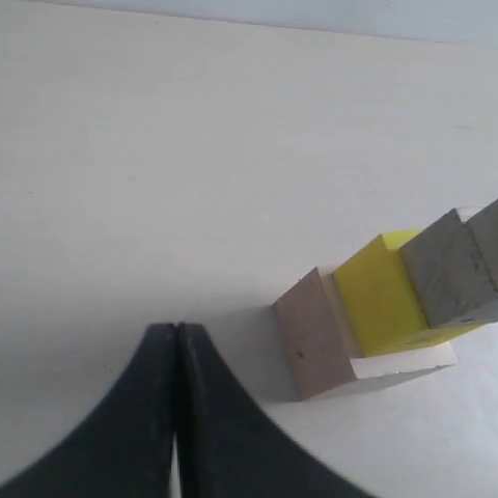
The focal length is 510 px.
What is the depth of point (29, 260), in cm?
39.4
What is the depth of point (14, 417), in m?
0.34
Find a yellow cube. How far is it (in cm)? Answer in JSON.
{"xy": [388, 321], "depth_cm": 30.8}
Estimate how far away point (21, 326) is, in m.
0.37
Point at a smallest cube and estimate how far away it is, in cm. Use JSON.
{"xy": [328, 363], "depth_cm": 35.3}
